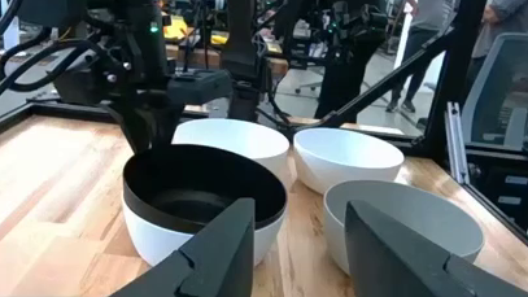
The axial distance from the jaws to the grey bowl located at column 417, row 208 is 13.4 in.
In this image, the depth of the black bowl located at column 186, row 180 is roughly 16.5 in.
The arm's lateral step to align the jaws with the black bowl located at column 186, row 180 is 3.7 in left.
Measured left/right from the fingertips, the grey bowl located at column 417, row 208 sits 6.4 in right.
